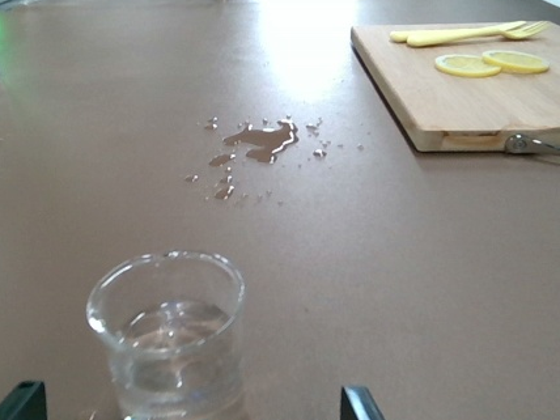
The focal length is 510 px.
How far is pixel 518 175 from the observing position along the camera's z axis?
344mm

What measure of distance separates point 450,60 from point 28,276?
41.3 cm

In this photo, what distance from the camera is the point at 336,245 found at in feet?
0.912

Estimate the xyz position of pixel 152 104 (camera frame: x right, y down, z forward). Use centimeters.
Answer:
(-12.0, -10.0, 46.7)

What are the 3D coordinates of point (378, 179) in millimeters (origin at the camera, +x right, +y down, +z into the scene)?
(64, -20, 340)

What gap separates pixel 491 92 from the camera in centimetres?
42.9

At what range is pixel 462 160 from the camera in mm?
363

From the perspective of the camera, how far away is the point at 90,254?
0.269m

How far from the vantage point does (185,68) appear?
56.3cm

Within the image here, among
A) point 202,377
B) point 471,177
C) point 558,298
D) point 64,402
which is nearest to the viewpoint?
point 202,377

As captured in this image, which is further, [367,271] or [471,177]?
[471,177]

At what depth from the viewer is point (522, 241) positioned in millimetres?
283

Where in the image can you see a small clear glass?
[169, 353]

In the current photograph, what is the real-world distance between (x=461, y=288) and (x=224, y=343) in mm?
130

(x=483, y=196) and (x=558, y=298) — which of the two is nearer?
(x=558, y=298)

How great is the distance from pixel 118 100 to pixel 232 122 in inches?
5.17

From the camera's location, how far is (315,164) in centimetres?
36.1

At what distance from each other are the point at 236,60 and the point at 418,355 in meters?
0.450
